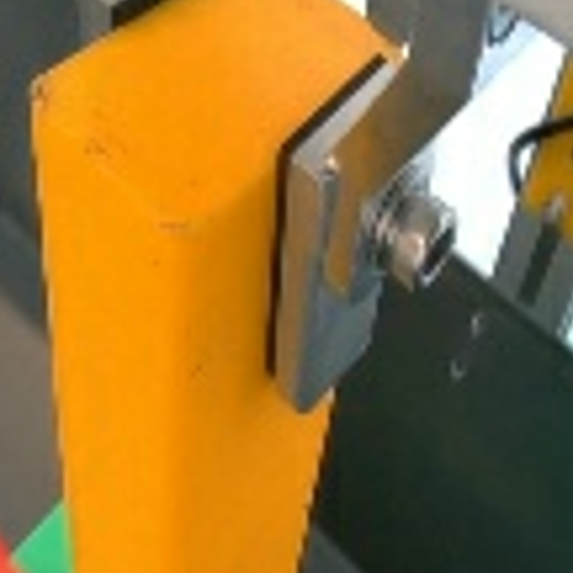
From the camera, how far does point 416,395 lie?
0.407 meters

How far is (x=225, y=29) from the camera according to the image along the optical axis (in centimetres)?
14.0

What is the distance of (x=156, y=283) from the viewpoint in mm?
119

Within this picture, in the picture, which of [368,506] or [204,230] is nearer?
[204,230]

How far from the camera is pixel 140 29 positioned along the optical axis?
5.42 inches

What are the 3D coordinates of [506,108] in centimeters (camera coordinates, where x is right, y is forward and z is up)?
(11.1, 45.0, 6.7)

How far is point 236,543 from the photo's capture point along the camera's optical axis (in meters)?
0.169

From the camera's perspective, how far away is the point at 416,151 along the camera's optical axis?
116 mm

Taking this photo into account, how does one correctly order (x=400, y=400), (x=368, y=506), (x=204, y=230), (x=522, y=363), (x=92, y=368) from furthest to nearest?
1. (x=368, y=506)
2. (x=400, y=400)
3. (x=522, y=363)
4. (x=92, y=368)
5. (x=204, y=230)

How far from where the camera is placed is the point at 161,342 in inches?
4.84

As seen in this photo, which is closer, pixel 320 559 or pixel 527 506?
pixel 527 506

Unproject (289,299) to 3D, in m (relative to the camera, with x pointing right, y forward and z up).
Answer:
(0.000, 0.132, -0.002)

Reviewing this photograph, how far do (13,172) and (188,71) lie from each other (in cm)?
44.4

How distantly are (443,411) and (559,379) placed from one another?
58 mm

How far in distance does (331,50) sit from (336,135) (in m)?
0.021

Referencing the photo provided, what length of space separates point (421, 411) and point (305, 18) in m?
0.283

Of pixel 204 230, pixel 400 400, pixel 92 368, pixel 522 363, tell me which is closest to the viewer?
pixel 204 230

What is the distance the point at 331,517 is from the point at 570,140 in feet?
0.618

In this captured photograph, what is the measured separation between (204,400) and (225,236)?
0.081ft

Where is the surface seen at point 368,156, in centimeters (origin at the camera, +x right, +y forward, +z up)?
(1.1, 11.8, 1.3)

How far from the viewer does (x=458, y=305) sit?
15.07 inches

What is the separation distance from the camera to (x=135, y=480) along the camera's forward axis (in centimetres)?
14.4

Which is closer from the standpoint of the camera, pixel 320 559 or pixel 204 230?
pixel 204 230
